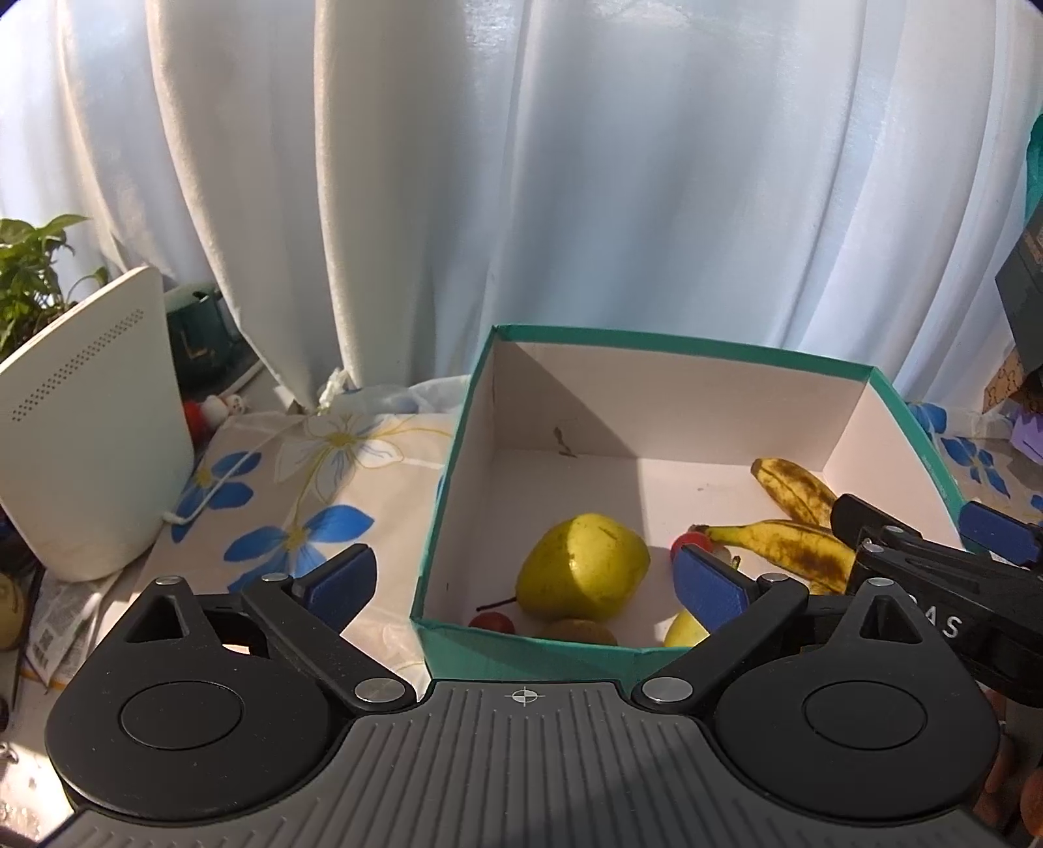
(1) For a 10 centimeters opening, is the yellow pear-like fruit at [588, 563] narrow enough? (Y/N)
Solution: Y
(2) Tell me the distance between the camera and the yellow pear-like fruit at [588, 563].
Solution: approximately 23.4 centimeters
